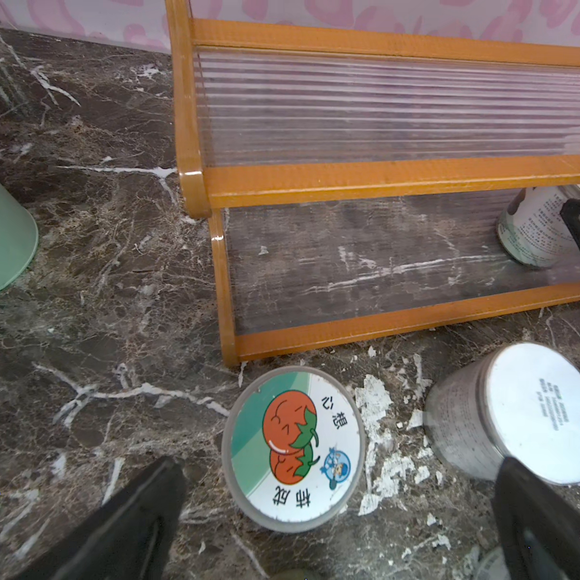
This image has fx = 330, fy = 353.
the white lid at x=544, y=412 side relative to gripper (left/right): right
end effector approach distance the white-lidded container at x=515, y=405: 3.6 inches
L/R of the white-lidded container at x=515, y=405 w.r.t. gripper: right
the white lid at x=544, y=412 camera depth: 8.2 inches
